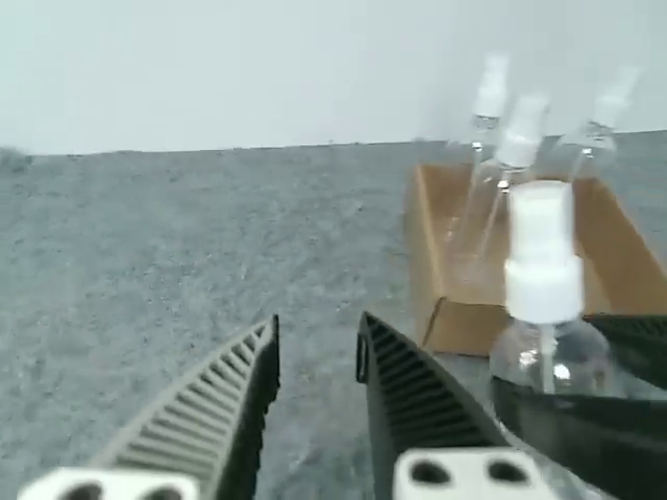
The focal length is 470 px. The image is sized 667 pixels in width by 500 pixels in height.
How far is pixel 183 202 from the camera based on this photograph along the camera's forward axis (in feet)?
1.165

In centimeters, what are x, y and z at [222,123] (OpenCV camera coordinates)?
(-10.1, -11.9, 43.3)

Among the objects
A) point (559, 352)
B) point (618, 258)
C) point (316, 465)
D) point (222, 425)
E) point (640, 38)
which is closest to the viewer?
point (222, 425)

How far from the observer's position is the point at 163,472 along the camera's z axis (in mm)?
75

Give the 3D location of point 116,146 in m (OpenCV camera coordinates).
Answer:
(-0.197, -0.097, 0.430)

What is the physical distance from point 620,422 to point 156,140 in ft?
1.368

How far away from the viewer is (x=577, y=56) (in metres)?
0.452

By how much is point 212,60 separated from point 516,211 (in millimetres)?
336

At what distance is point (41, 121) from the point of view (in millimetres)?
413

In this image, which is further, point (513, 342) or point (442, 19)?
point (442, 19)

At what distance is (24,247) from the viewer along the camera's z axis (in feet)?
1.043

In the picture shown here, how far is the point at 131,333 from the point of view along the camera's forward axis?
273 millimetres

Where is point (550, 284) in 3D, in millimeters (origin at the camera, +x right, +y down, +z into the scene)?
(70, 10, 152)

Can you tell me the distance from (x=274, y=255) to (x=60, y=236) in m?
0.148

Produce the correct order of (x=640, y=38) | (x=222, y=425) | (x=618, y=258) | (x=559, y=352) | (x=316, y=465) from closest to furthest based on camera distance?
1. (x=222, y=425)
2. (x=559, y=352)
3. (x=316, y=465)
4. (x=618, y=258)
5. (x=640, y=38)

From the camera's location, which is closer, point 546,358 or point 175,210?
point 546,358

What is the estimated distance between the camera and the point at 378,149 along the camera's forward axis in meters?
0.418

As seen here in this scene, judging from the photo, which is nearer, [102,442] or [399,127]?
[102,442]

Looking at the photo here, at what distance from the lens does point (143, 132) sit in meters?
0.427

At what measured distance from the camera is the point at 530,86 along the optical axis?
46.2 centimetres

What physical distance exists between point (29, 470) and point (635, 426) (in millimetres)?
248

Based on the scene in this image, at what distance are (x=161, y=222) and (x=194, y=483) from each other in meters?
0.293

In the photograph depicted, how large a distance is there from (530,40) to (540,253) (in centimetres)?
36.5
